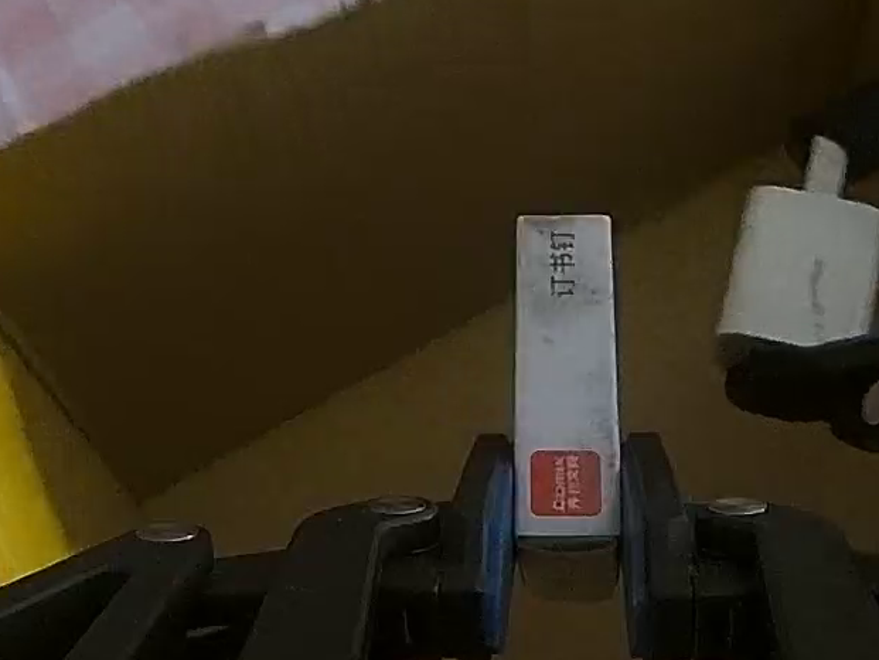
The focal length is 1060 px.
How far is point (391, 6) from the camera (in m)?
0.19
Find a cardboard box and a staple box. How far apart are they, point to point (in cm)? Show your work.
Cardboard box: at (350, 135), depth ≈ 20.4 cm
Staple box: at (569, 361), depth ≈ 14.9 cm
Difference in the image plane ≈ 5.6 cm
Depth difference = 20.4 - 14.9 = 5.5 cm
Total distance = sqrt(difference in the image plane^2 + depth difference^2) = sqrt(5.6^2 + 5.5^2) = 7.8 cm
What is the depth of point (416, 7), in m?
0.19
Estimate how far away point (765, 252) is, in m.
0.18
